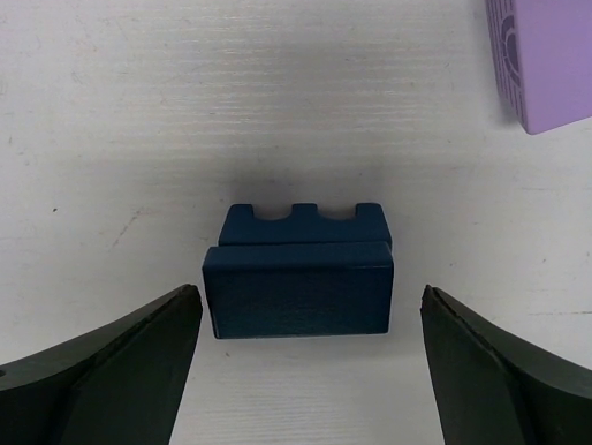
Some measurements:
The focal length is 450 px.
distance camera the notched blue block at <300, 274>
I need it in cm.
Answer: about 14.3cm
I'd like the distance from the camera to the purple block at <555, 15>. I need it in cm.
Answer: about 12.4cm
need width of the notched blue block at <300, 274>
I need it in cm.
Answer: about 5.9cm
